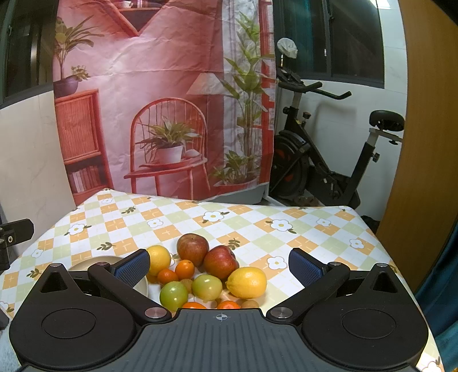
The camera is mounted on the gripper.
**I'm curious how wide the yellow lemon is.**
Something like 65 millimeters.

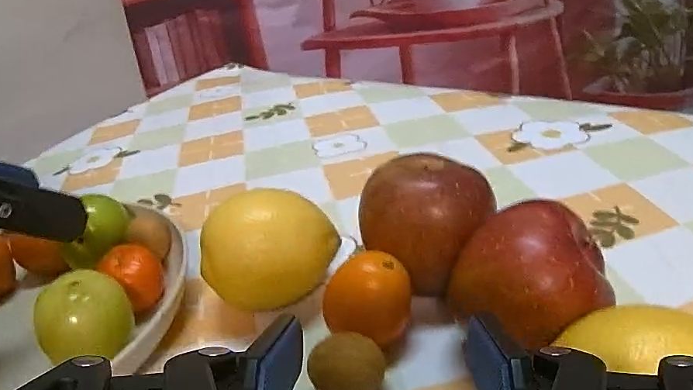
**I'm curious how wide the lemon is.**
Something like 63 millimeters.

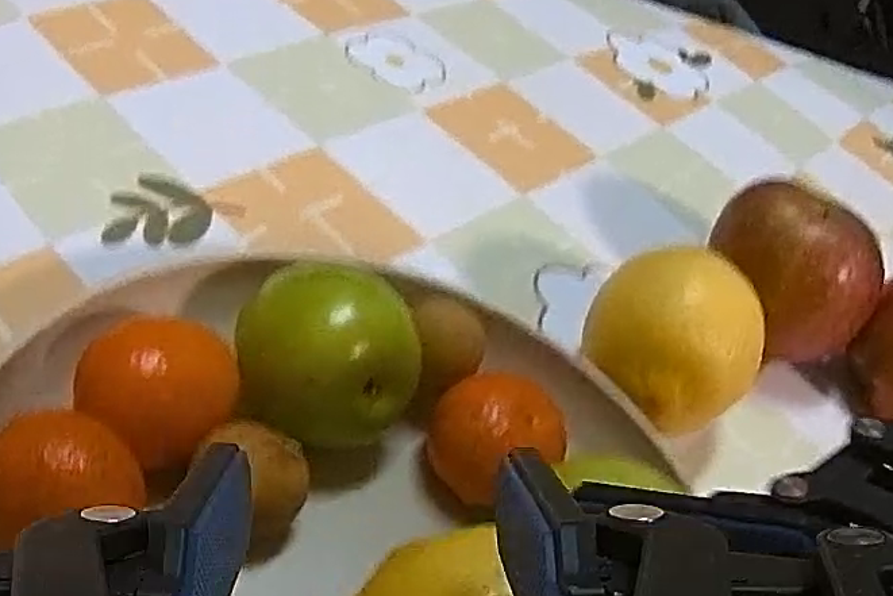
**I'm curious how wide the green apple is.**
Something like 46 millimeters.

